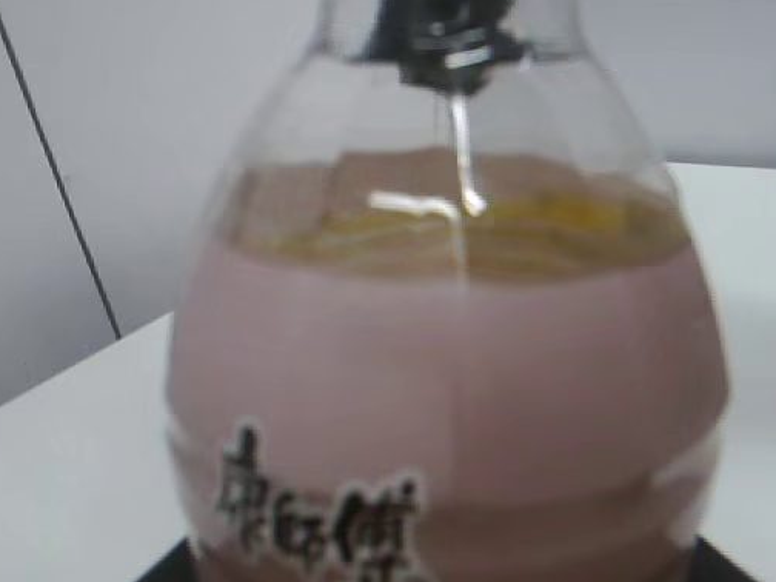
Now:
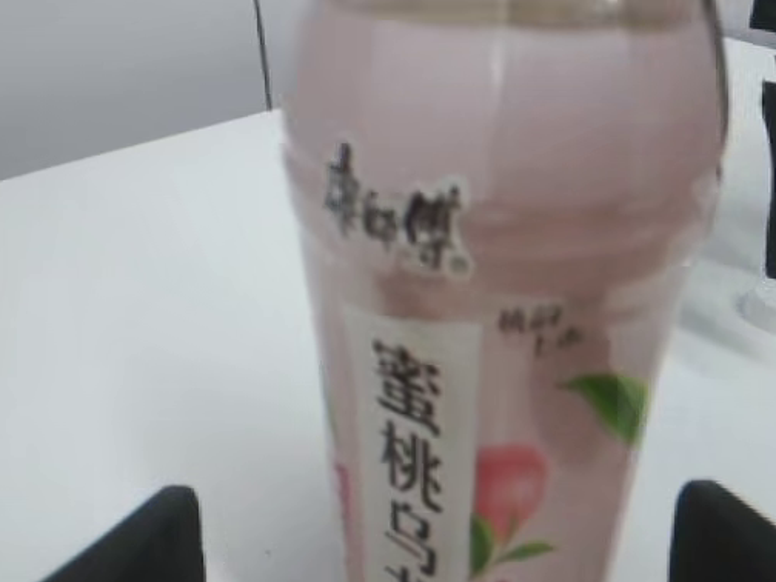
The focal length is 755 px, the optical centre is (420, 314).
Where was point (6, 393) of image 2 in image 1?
out of view
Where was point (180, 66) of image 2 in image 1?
[9, 316]
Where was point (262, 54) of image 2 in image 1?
[98, 278]
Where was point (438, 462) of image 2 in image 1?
out of view
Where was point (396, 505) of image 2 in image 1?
out of view
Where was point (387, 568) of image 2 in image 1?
out of view
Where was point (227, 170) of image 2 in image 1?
[75, 431]
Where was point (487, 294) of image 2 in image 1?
moved
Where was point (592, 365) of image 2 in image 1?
moved
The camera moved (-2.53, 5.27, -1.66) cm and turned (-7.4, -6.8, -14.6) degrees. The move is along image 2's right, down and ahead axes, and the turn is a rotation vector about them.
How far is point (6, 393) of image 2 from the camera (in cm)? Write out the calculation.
Same point in image 1: out of view, so can't triangulate
Estimated depth: about 29.2 cm
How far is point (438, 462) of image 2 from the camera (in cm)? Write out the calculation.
Same point in image 1: out of view, so can't triangulate
Estimated depth: about 11.5 cm
